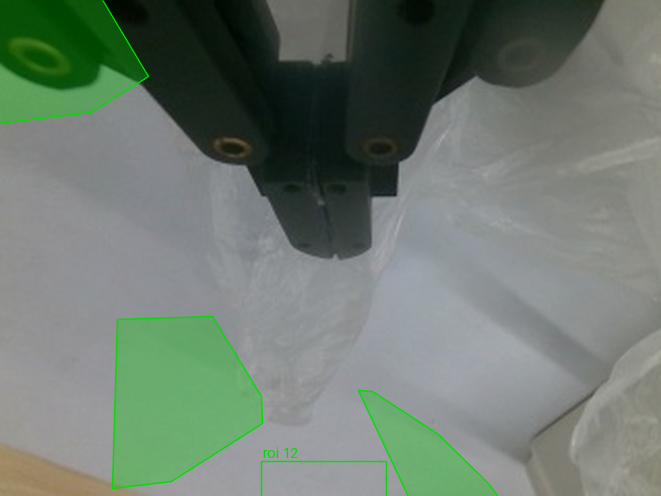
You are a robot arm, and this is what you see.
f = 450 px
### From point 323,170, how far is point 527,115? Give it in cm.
11

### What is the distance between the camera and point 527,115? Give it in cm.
16

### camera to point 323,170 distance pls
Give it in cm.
8

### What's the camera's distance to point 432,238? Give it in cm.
19

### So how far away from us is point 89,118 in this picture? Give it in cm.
16

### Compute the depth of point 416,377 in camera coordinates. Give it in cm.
23

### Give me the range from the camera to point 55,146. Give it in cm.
17

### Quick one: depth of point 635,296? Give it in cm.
22

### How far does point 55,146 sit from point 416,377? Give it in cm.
18

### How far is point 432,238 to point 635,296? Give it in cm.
12

